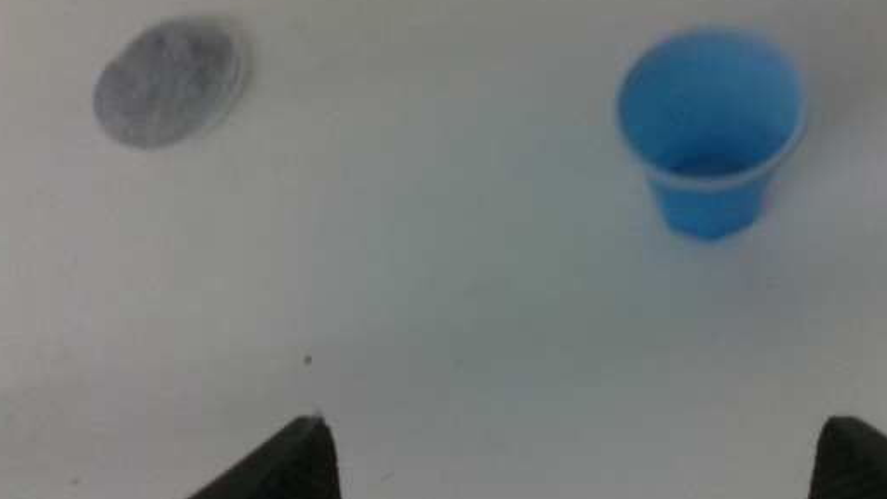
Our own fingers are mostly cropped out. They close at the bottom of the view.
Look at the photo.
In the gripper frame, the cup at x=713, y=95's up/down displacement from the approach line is 3 centimetres up.
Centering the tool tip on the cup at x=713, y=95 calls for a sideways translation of 7 centimetres to the right.
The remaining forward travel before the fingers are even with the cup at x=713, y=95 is 23 centimetres.
